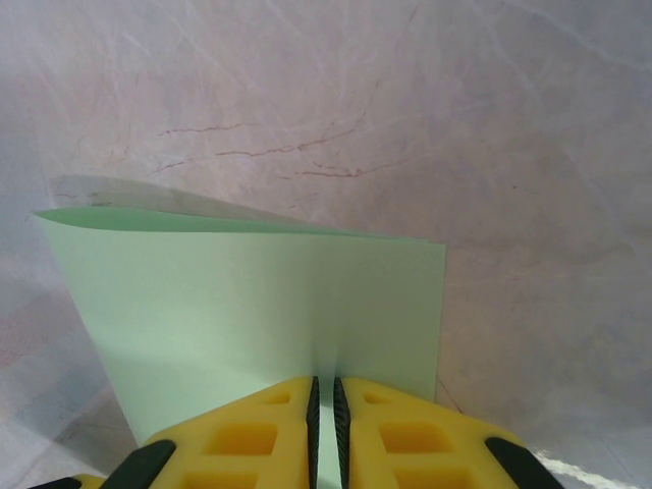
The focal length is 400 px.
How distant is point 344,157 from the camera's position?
68 millimetres

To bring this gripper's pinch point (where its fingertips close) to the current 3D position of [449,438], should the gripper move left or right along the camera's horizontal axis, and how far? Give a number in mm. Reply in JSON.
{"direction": "right", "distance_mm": 19}

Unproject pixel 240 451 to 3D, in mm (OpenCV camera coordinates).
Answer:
(-14, 37, 71)

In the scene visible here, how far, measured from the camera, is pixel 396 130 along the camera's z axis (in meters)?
0.063

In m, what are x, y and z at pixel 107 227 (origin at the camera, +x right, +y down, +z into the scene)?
(-0.051, -0.004, 0.095)

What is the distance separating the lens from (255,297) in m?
0.088

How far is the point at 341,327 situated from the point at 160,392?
7.0cm

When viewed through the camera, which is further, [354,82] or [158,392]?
[158,392]

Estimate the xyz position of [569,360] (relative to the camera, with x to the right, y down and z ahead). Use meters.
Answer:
(0.042, 0.019, 0.067)

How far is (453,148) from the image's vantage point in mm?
61

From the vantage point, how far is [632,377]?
6.4 centimetres

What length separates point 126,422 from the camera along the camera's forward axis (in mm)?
143

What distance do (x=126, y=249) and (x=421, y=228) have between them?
7.0 cm

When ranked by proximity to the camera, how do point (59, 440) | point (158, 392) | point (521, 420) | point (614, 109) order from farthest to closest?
point (59, 440), point (158, 392), point (521, 420), point (614, 109)

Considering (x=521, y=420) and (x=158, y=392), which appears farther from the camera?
(x=158, y=392)

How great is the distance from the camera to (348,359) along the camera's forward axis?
0.280ft

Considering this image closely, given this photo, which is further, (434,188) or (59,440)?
(59,440)

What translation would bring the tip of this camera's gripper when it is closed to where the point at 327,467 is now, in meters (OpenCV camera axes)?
(0.000, 0.023, 0.011)

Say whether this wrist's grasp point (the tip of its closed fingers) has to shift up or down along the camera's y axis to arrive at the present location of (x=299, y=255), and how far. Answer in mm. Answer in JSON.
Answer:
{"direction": "up", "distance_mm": 33}

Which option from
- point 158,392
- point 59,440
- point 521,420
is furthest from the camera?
point 59,440

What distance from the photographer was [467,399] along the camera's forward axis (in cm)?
7.9

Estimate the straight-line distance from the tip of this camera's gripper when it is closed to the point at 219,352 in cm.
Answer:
2.9

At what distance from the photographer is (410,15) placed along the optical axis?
5.6 cm

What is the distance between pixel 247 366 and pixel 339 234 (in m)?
0.046

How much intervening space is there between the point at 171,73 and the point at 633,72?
73 mm

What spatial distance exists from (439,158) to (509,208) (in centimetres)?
1.3
